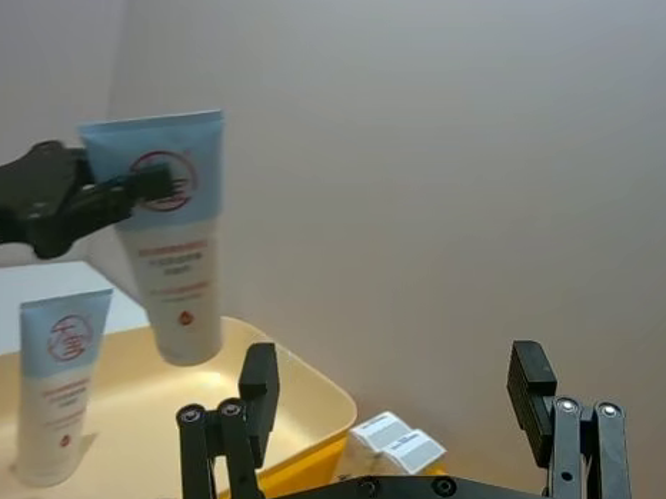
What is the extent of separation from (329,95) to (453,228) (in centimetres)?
20.4

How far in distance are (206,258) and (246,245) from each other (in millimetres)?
347

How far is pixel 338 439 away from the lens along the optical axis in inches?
21.32

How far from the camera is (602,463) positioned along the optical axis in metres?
0.131

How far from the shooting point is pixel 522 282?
0.478 metres

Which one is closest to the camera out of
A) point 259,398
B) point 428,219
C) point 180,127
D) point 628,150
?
point 259,398

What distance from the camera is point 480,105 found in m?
0.490

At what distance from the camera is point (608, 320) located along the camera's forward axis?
435mm

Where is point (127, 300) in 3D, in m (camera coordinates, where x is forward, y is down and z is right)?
(0.872, 0.078, -0.312)

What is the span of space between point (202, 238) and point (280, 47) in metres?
0.368

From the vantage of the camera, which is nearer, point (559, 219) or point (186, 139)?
point (186, 139)

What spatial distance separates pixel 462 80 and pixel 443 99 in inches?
0.95

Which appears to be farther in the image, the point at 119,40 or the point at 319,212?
the point at 119,40

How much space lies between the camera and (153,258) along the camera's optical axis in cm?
34.6

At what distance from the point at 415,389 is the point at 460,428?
58mm

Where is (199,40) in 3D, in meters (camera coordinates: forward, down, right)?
(0.733, -0.271, -0.173)

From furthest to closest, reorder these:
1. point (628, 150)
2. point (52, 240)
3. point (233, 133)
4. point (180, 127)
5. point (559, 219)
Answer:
point (233, 133) → point (559, 219) → point (628, 150) → point (180, 127) → point (52, 240)

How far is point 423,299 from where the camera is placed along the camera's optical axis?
0.544m

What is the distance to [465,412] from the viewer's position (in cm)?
52.4

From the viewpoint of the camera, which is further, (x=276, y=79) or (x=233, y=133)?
(x=233, y=133)

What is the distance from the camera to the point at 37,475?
49.0 cm

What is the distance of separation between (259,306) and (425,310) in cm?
23.6

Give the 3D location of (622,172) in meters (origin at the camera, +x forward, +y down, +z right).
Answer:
(0.419, -0.059, 0.222)
